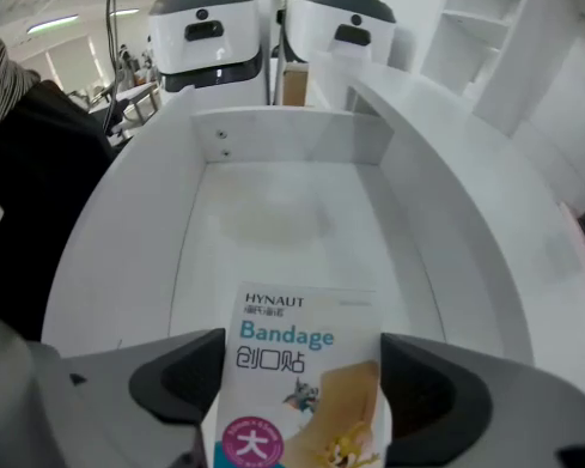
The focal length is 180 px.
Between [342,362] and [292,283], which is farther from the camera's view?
[292,283]

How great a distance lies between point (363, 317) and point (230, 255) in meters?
0.14

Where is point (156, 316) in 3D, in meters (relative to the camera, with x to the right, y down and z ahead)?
(-0.121, 0.070, 0.129)

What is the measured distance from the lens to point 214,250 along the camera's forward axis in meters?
0.19

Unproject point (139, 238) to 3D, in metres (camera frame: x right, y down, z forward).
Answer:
(-0.123, 0.002, 0.122)

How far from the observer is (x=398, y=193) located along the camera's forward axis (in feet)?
0.75

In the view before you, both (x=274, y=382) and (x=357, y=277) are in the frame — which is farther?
(x=357, y=277)

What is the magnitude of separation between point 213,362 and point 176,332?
4.35 inches

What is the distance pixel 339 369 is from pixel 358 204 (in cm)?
20.3

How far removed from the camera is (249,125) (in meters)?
0.22

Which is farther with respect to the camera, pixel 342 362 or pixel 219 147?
pixel 219 147

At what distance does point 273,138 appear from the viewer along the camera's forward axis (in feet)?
0.78

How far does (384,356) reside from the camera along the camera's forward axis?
0.229ft

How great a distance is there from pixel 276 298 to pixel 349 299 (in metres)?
0.04

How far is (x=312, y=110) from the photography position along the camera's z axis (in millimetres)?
209

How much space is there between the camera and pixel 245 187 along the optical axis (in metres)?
0.23

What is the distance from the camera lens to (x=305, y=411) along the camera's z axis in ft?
0.20

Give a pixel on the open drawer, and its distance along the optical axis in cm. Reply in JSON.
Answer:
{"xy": [279, 212], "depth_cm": 21.6}
